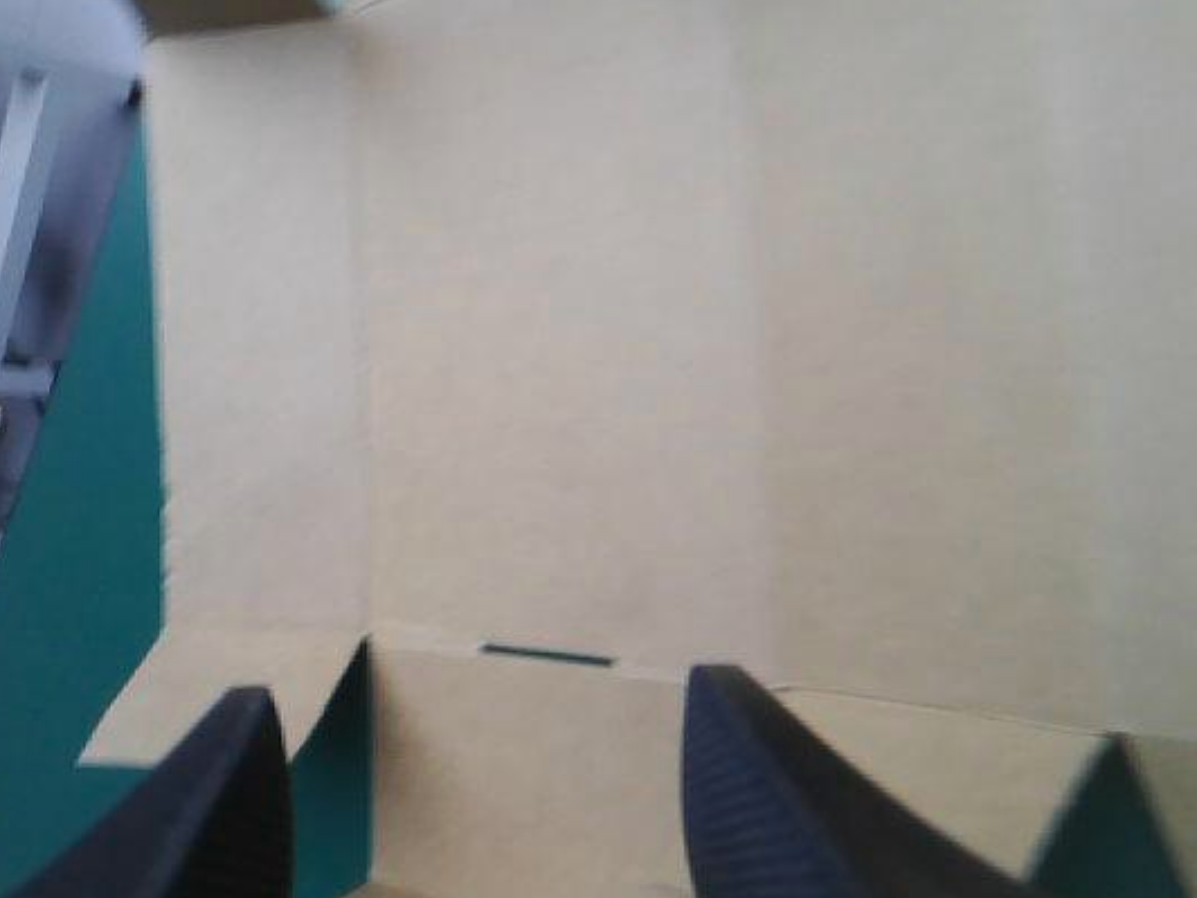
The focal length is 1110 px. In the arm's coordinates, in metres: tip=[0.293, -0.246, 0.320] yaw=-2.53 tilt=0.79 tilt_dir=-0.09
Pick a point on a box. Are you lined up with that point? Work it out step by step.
Box: pixel (658, 320)
Going straight down, the gripper lands at: (1016, 643)
Gap right in the picture ≈ -0.103 m
Gap up in the picture ≈ 0.110 m
Picture right, in the arm's axes = (cos(yaw), sin(yaw)) = (cos(-2.53), sin(-2.53)) = (-0.819, -0.574)
Picture up, in the arm's axes = (-sin(yaw), cos(yaw)) = (0.574, -0.819)
Move = gap right · picture right + gap up · picture up = -0.103 · (-0.819, -0.574) + 0.110 · (0.574, -0.819) = (0.147, -0.031) m
Goal = tip + move = (0.293, -0.246) + (0.147, -0.031) = (0.440, -0.277) m
Length of the move = √(0.147² + (-0.031)²) = 0.150 m
Lined up (within 0.02 m)? 0.150 ≥ 0.02, so no
